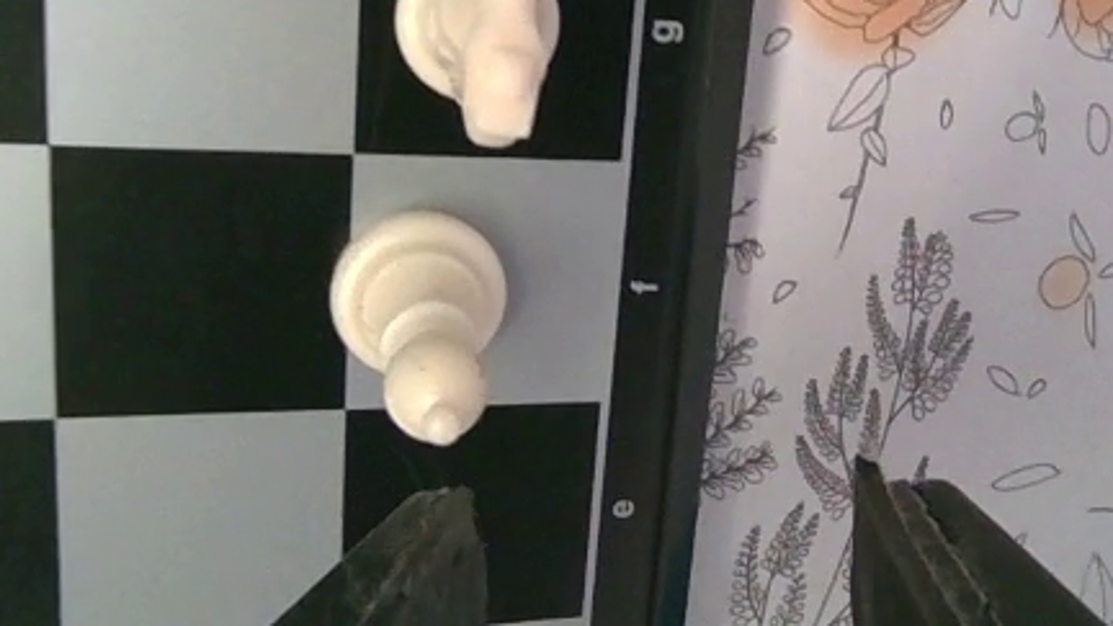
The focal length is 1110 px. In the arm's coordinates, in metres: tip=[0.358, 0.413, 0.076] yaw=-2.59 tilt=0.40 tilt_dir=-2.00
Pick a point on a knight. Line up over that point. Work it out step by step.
Knight: at (480, 39)
Going straight down, the gripper lands at: (571, 350)
Offset right in the image ≈ -0.012 m
Offset up in the image ≈ 0.043 m
Image right, in the arm's axes = (cos(yaw), sin(yaw)) = (cos(-2.59), sin(-2.59)) = (-0.852, -0.524)
Image up, in the arm's axes = (-sin(yaw), cos(yaw)) = (0.524, -0.852)
Move = offset right × image right + offset up × image up = -0.012 × (-0.852, -0.524) + 0.043 × (0.524, -0.852) = (0.033, -0.030) m
New position = tip + move = (0.358, 0.413) + (0.033, -0.030) = (0.391, 0.383) m
Distance to move = √(0.033² + (-0.030)²) = 0.045 m
Lined up before moving (within 0.02 m)? 0.045 ≥ 0.02, so no
